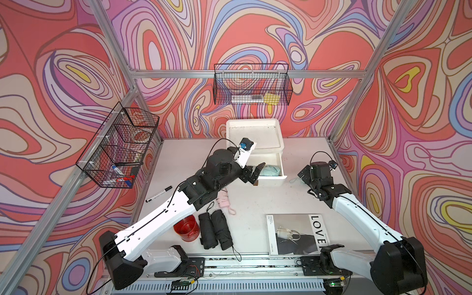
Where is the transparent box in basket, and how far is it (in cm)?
(252, 98), 83.8 cm
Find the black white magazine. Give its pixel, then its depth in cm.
(287, 234), 79.6 cm
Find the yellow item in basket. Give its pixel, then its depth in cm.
(271, 98), 92.4 cm
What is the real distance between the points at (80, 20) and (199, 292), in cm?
109.3
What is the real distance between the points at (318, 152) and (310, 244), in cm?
40.3
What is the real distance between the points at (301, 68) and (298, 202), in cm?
69.7
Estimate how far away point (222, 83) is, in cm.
98.1
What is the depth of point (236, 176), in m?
0.56
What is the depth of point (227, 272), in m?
0.74
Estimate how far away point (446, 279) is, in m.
0.58
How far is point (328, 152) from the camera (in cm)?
116.2
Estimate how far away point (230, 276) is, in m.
0.73
